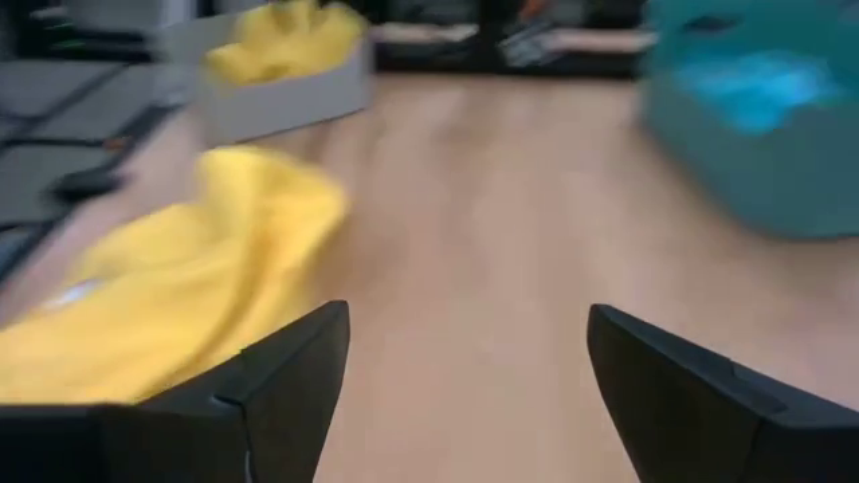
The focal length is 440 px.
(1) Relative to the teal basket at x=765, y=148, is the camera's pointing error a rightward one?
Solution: no
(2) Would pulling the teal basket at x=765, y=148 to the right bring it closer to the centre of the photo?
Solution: no
